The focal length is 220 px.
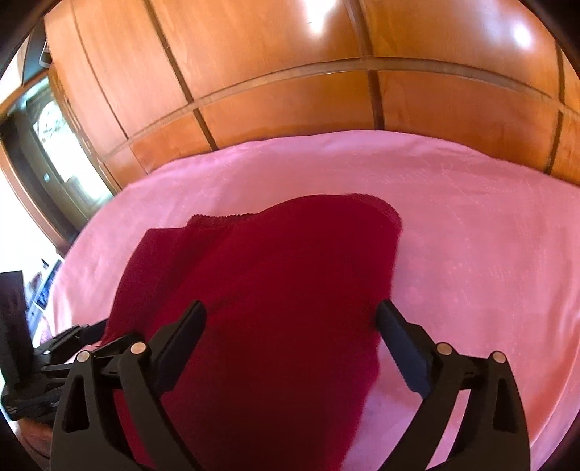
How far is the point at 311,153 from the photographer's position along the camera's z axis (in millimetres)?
336

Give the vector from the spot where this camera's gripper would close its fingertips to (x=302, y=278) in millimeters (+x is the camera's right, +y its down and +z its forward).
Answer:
(7, -16, 5)

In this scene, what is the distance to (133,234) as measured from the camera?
0.36 m

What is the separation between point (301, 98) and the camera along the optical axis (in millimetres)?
339

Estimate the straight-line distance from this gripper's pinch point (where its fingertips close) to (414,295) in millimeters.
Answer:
99

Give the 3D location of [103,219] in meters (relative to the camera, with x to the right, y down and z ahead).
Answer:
(-0.537, -0.072, 0.480)

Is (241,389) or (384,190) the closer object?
(241,389)

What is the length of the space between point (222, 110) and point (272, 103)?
125 millimetres

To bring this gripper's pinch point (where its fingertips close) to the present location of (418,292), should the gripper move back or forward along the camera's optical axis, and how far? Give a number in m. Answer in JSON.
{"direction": "forward", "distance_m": 0.024}

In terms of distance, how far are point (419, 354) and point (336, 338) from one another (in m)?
0.05

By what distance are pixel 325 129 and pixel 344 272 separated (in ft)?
1.10

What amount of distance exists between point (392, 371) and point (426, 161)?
27.2cm

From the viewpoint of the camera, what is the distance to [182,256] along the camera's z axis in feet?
0.62

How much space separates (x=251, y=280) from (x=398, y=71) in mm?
354

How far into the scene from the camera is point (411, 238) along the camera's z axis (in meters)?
0.19

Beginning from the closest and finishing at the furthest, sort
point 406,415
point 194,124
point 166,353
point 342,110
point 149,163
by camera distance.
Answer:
point 166,353 → point 406,415 → point 342,110 → point 194,124 → point 149,163

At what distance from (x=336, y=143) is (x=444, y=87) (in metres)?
0.21

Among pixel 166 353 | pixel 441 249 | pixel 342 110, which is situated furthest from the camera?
pixel 342 110

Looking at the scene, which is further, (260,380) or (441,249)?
(441,249)

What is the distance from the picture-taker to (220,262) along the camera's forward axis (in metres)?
0.17

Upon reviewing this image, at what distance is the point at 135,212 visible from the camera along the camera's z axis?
1.381 feet

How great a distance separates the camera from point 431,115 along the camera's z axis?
26.5 cm

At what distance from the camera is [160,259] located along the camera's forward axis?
0.19 meters

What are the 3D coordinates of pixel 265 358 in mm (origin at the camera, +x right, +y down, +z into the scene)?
(-14, 64, 113)

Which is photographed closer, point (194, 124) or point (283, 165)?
point (283, 165)

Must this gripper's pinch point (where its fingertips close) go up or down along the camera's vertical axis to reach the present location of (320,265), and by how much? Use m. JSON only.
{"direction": "up", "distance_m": 0.023}

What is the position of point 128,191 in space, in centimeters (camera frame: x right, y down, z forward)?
(-48.3, -15.8, 53.6)
